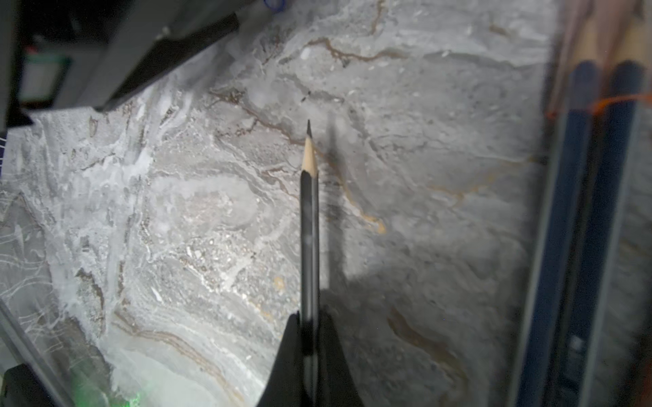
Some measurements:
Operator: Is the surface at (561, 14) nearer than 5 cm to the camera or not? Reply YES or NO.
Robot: NO.
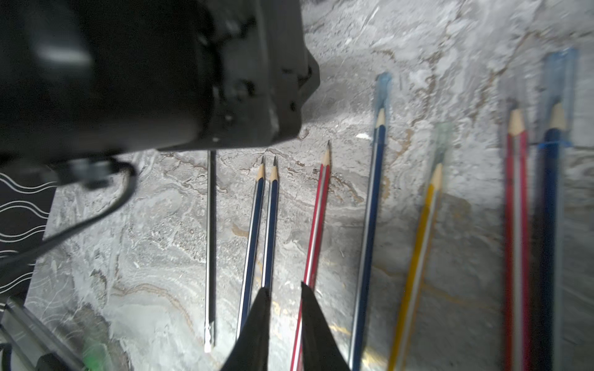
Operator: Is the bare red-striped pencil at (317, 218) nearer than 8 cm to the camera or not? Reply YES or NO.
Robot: NO.
